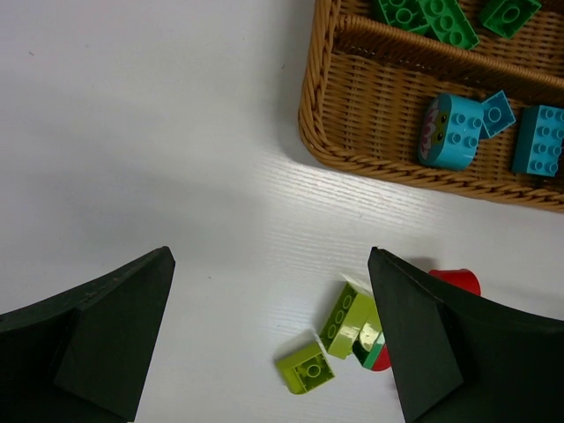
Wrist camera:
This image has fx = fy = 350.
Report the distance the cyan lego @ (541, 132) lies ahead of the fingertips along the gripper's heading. Around 0.177 m
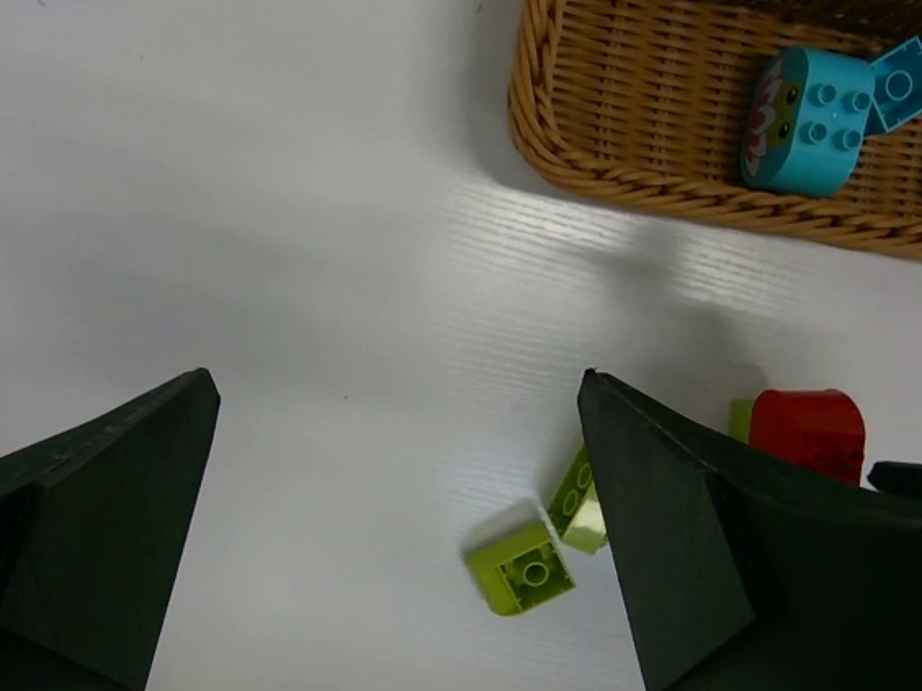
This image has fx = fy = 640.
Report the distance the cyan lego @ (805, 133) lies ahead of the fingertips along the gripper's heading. Around 0.146 m
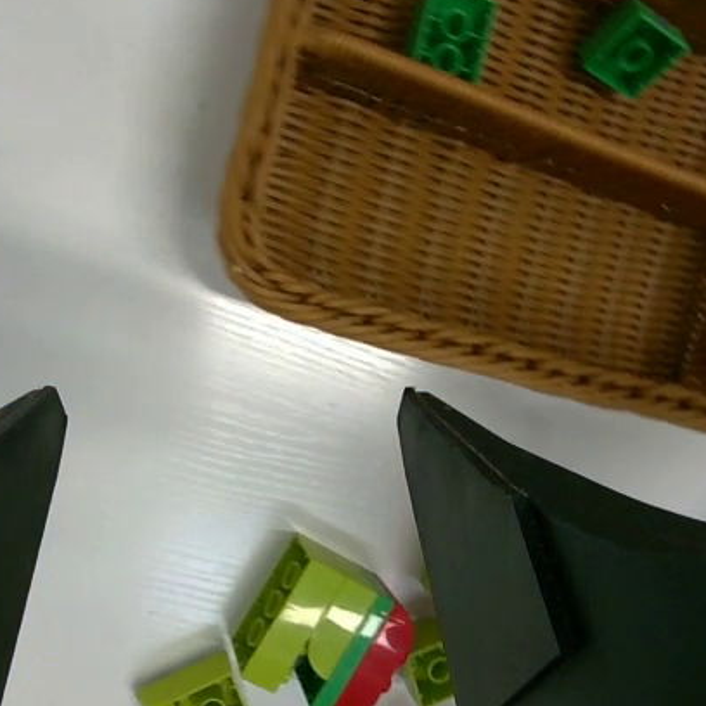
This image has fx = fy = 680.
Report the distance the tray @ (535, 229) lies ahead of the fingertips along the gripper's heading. Around 0.171 m
